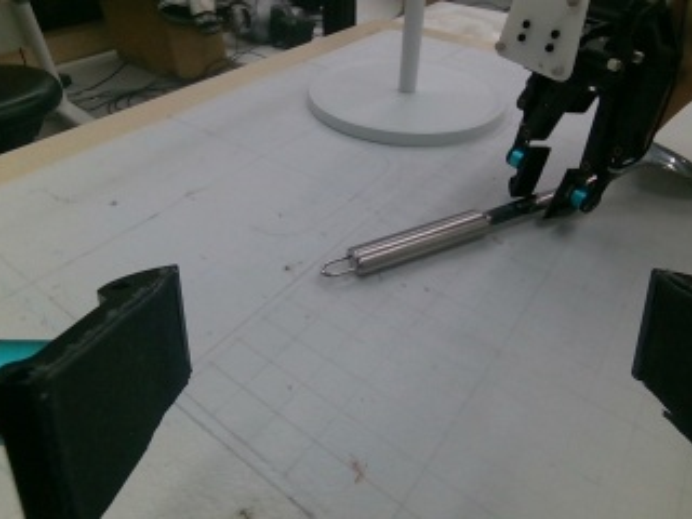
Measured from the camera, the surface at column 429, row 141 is 42.5 cm away.
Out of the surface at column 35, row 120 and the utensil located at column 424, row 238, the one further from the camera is the surface at column 35, row 120.
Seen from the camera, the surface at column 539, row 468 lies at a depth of 20.6 cm.
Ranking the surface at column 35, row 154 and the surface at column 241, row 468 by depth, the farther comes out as the surface at column 35, row 154.
